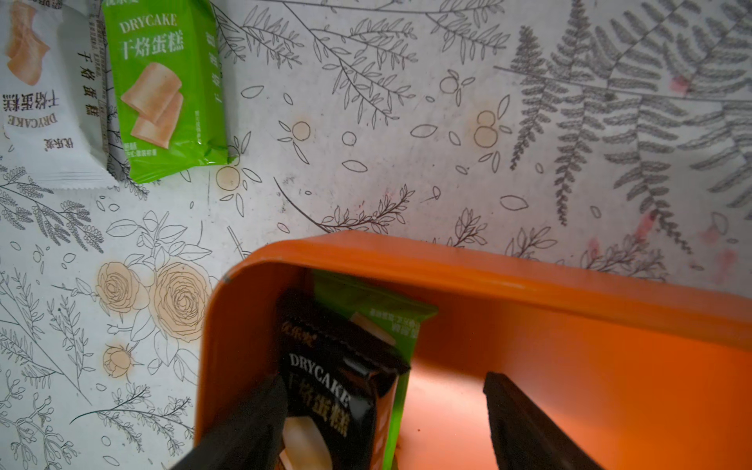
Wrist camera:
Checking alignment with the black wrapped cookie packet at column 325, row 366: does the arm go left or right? left
